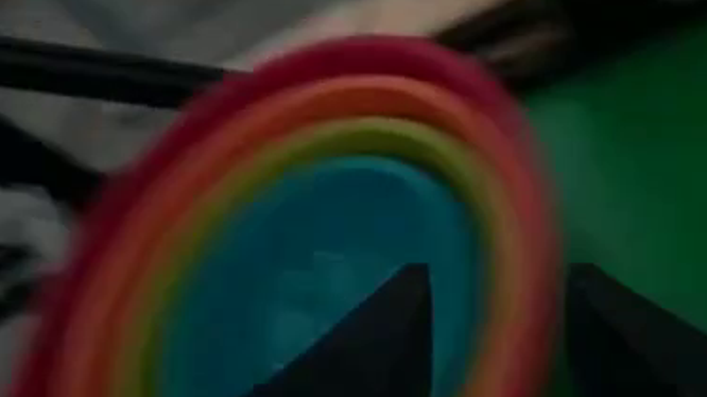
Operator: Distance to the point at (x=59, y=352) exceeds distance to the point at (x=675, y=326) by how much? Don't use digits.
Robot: Twenty-three centimetres.
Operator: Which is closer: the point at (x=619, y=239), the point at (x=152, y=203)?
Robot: The point at (x=619, y=239).
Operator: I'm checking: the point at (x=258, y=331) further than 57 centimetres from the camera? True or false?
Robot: False.
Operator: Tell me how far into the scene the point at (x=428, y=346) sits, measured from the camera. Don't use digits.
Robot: Ten centimetres.
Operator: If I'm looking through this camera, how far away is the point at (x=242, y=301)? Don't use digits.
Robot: Thirty centimetres.
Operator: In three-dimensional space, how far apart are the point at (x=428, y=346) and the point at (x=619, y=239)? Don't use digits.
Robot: Twenty-one centimetres.
